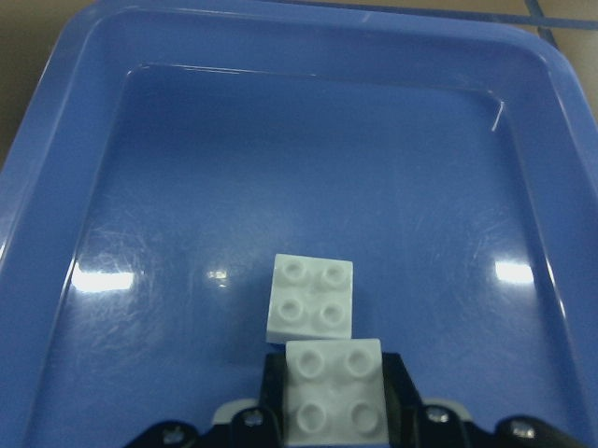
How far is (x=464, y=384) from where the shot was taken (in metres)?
0.18

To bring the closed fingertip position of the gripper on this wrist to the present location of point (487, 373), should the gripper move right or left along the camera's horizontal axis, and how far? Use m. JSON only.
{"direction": "right", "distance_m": 0.065}

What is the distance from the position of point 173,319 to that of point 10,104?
0.15 m

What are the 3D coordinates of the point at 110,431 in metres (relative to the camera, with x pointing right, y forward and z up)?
(-0.069, 0.158, -0.076)

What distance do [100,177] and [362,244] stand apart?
0.423 ft

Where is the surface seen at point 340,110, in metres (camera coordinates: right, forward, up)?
(0.022, 0.242, 0.063)

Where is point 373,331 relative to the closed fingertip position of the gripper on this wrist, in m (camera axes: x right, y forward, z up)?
(0.019, 0.024, 0.012)

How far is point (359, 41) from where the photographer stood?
23.8 centimetres

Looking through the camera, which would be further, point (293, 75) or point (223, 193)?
point (293, 75)

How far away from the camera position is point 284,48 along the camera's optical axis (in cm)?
24.0

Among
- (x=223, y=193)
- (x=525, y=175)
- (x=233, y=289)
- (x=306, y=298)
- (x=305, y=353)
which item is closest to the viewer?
(x=305, y=353)

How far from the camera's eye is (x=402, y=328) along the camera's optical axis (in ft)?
0.61

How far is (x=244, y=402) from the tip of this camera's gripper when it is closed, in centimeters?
3.3

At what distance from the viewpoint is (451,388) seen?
175 mm

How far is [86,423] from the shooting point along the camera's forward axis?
159 millimetres

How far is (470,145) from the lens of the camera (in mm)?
238

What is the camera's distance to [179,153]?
0.22 meters

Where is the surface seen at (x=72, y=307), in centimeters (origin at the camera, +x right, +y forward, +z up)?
(-9.4, 17.8, -3.4)

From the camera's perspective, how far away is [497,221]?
0.708 ft

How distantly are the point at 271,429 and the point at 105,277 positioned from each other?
11.2cm

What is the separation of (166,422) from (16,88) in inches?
8.38

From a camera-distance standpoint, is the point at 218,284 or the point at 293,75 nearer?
the point at 218,284

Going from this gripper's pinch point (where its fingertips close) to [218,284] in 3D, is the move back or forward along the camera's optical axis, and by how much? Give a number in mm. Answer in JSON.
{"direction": "forward", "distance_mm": 28}

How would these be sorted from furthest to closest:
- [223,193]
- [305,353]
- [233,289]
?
1. [223,193]
2. [233,289]
3. [305,353]

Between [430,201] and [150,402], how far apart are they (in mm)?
155

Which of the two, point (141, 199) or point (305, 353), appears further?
point (141, 199)

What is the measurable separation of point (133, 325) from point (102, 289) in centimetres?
2.1
